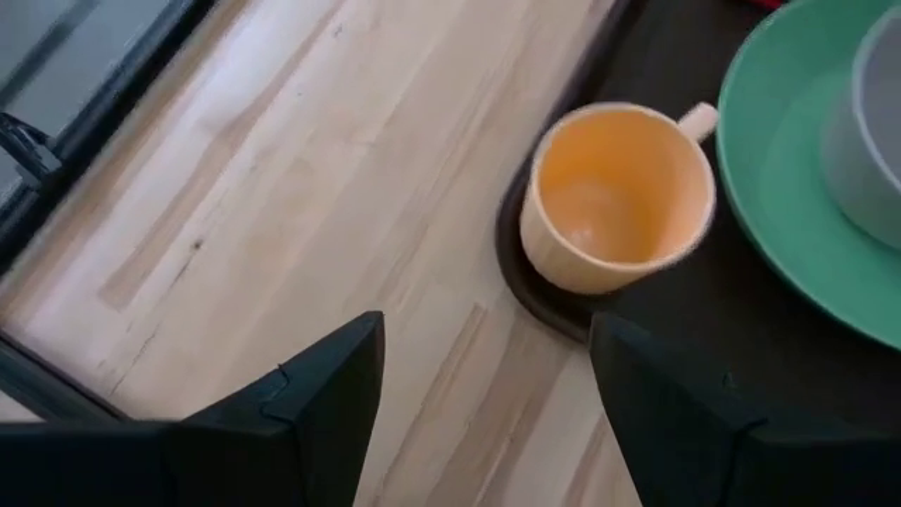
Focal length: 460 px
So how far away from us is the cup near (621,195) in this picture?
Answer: Approximately 29.0 cm.
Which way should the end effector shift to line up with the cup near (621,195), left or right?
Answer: Right.
